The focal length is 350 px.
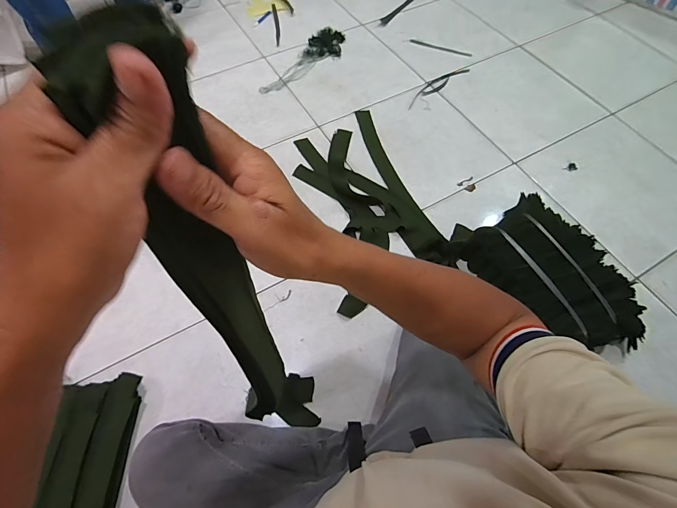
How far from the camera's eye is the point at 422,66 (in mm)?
1214

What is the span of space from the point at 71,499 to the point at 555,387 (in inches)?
29.14

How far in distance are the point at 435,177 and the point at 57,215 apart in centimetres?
91.2

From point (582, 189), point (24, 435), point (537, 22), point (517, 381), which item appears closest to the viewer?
point (24, 435)

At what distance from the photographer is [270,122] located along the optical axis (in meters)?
1.032

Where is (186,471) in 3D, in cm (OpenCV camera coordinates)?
(-21.7, 31.1, 49.3)

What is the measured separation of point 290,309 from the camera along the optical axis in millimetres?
738

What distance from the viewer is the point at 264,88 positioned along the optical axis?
1114 mm

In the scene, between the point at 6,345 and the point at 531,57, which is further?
the point at 531,57

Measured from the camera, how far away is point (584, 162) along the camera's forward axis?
0.985 meters

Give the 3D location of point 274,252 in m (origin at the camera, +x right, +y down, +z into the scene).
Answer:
(-0.036, -0.001, 0.195)

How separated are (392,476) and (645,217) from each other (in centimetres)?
94.6

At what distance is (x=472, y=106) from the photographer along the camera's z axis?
3.528 feet

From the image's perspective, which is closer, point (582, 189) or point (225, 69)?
point (582, 189)

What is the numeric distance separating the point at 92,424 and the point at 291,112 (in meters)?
0.908

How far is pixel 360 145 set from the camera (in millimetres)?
982

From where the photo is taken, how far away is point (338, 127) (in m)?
1.028

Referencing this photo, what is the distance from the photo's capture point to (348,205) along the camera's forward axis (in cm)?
89.4

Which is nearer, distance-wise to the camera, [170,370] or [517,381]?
[517,381]

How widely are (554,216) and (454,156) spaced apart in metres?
0.320

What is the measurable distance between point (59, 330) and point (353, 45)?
1.347 m

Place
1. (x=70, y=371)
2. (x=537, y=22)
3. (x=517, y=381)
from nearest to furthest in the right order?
(x=517, y=381)
(x=70, y=371)
(x=537, y=22)

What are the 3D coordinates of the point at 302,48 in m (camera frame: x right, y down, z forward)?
(-0.126, -0.723, 1.213)
